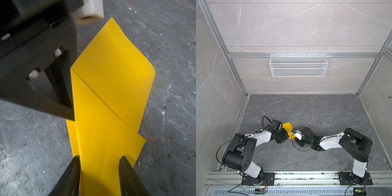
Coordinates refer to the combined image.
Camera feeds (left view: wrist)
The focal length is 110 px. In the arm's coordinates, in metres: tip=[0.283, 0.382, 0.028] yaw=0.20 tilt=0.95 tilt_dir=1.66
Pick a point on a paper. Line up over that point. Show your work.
Paper: pixel (111, 76)
Going straight down, the gripper lands at: (99, 161)
Offset right in the picture: about 0.012 m
Offset up in the picture: about 0.076 m
Picture right, in the arm's axes = (cos(yaw), sin(yaw)) = (cos(0.20), sin(0.20)) = (0.980, 0.199)
Picture up, in the arm's axes = (-sin(yaw), cos(yaw)) = (-0.199, 0.980)
Move = offset right * picture right + offset up * picture up = 0.012 * (0.980, 0.199) + 0.076 * (-0.199, 0.980) = (-0.003, 0.077) m
Goal = tip + move = (0.283, 0.382) + (-0.003, 0.077) = (0.280, 0.459) m
Distance to move = sqrt((-0.003)^2 + 0.077^2) = 0.077 m
Lined up to begin with (within 0.02 m)? 0.077 >= 0.02, so no
